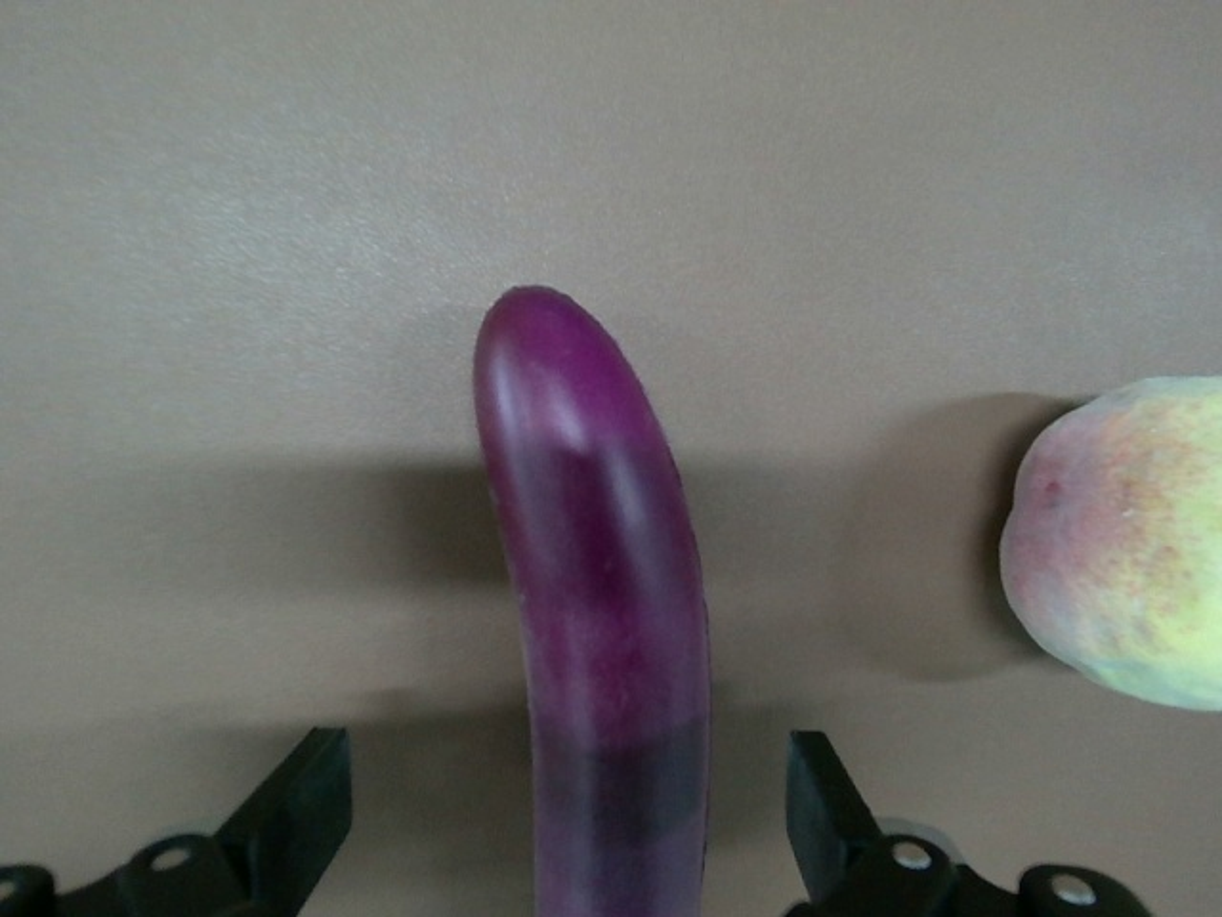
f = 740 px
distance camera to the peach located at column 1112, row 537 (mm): 153
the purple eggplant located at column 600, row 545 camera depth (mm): 143
